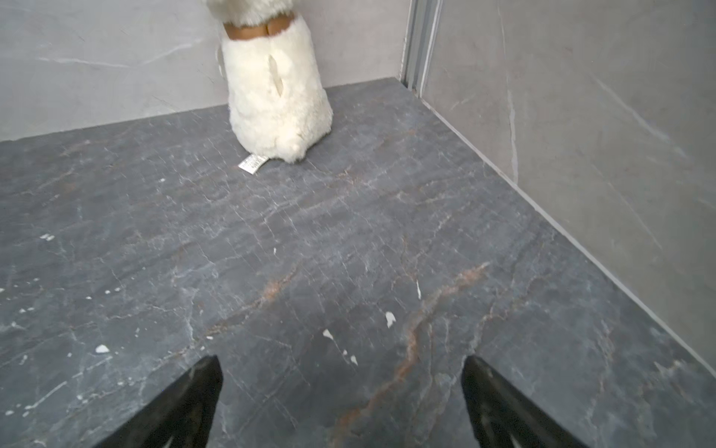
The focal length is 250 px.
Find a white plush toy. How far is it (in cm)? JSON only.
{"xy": [279, 108], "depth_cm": 25.7}
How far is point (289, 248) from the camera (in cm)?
22.9
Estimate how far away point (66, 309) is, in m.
0.195
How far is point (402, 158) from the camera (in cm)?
30.9
